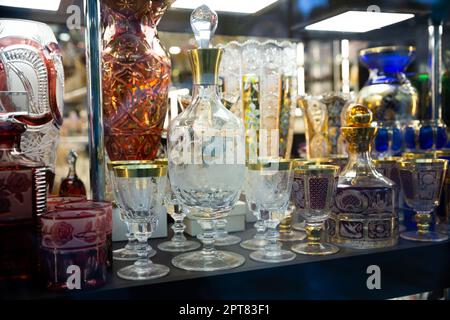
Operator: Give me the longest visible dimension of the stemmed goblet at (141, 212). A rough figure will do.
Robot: 15 centimetres
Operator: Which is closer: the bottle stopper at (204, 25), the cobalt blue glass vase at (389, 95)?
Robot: the bottle stopper
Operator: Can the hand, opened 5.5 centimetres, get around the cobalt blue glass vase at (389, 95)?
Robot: nope
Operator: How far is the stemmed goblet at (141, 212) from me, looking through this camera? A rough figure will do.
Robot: 103 centimetres
